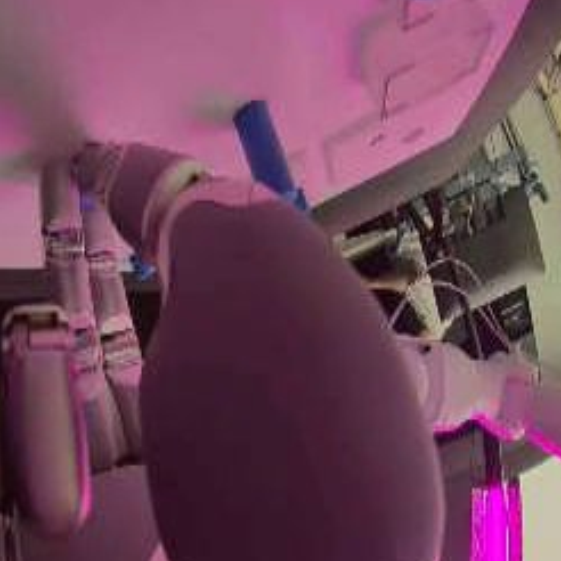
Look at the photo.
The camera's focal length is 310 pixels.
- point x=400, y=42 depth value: 12.6 cm
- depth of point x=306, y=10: 10.0 cm
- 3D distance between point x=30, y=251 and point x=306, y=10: 20.4 cm
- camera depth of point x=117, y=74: 8.0 cm
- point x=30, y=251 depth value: 16.2 cm
